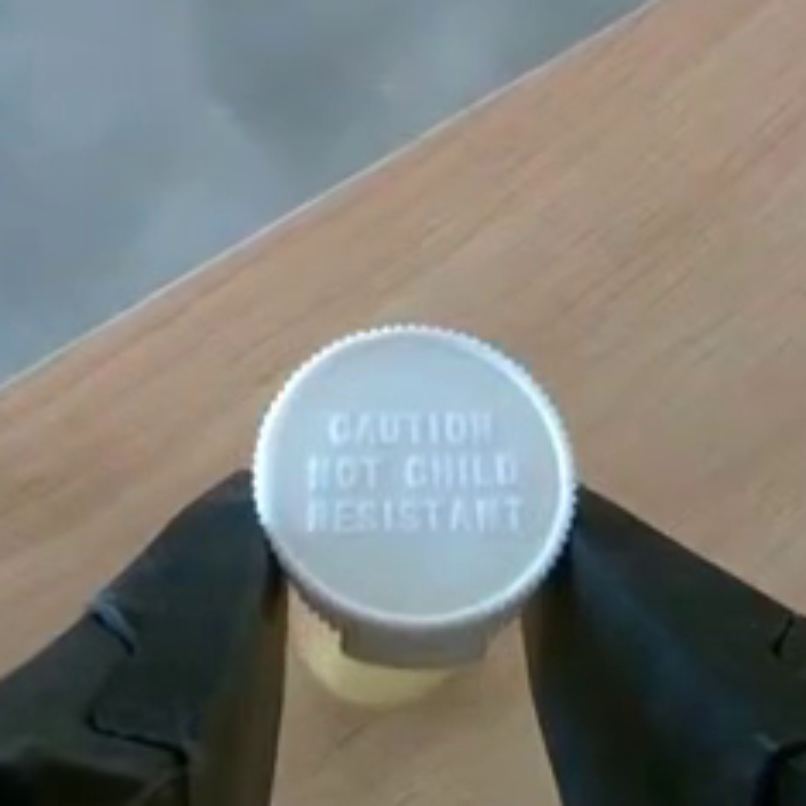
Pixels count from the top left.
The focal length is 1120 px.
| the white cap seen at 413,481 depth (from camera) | 4 inches. |
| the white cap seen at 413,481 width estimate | 1 inch. |
